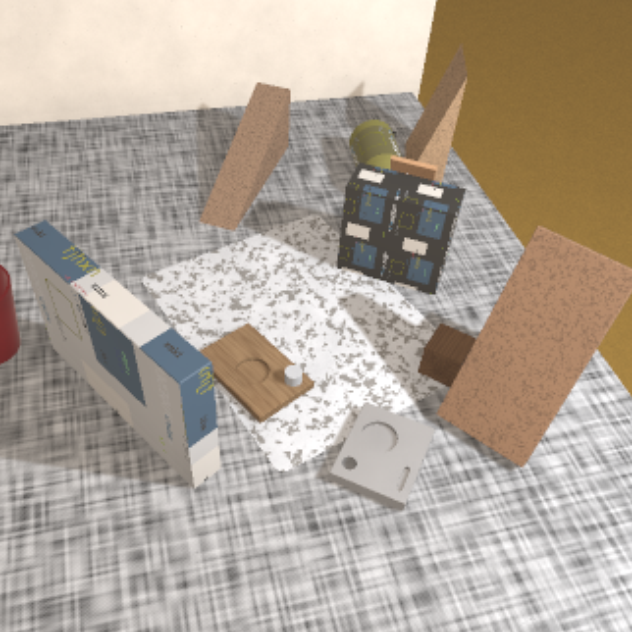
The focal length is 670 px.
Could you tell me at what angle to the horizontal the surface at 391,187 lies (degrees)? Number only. 2
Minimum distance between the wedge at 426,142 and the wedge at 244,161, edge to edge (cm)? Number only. 16.4
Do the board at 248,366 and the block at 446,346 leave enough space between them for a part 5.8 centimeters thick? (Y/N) Y
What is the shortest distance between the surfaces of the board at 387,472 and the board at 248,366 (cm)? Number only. 5.3
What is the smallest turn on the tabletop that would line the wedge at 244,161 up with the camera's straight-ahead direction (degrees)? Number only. 14
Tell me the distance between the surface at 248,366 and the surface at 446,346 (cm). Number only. 19.4
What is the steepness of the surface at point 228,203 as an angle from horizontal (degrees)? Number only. 22
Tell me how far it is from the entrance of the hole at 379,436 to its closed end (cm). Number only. 0.5
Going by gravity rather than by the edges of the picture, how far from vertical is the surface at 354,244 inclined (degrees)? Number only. 0
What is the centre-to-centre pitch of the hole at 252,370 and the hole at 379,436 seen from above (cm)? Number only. 14.0
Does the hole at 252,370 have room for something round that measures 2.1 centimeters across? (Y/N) Y
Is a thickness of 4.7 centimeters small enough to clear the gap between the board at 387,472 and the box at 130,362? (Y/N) Y
